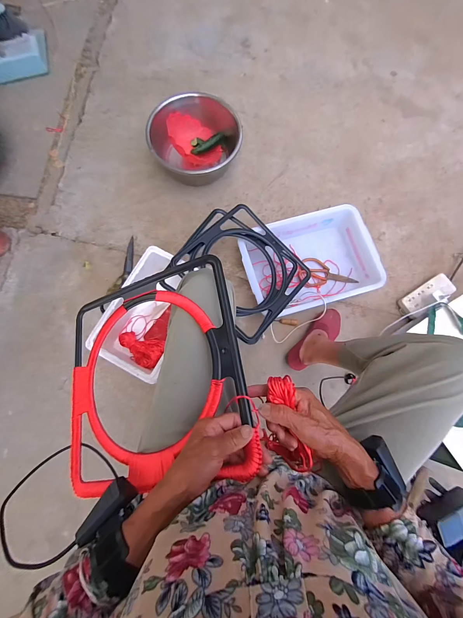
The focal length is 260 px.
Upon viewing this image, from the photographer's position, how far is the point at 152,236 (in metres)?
0.928

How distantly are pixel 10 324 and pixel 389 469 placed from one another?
1.049 meters

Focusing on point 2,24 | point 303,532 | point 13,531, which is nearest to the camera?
point 303,532

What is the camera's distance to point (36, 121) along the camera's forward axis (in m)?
1.017

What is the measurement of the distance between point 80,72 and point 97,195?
57.9 cm

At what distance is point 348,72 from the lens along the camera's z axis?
1.123 metres

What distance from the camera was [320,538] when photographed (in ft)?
0.762

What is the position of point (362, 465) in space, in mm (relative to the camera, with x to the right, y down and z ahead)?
(161, 192, 324)

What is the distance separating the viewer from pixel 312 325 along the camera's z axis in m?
0.856

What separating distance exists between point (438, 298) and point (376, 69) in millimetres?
1041

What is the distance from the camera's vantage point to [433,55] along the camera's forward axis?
1182mm

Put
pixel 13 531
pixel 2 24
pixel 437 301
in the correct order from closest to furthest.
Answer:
1. pixel 13 531
2. pixel 437 301
3. pixel 2 24

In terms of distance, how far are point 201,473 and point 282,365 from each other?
588 millimetres

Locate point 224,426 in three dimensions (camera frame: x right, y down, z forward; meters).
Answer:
(-0.009, 0.153, 0.344)

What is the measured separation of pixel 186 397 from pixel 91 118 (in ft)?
3.847

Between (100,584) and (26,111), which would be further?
(26,111)

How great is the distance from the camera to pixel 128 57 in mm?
1075

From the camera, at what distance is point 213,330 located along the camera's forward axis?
40.0 cm

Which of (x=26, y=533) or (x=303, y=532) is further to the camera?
(x=26, y=533)

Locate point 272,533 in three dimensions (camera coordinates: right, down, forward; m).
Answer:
(0.038, 0.209, 0.247)

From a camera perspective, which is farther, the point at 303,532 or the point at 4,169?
the point at 4,169

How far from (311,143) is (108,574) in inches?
50.61

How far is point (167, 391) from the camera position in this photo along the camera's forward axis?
1.358 feet
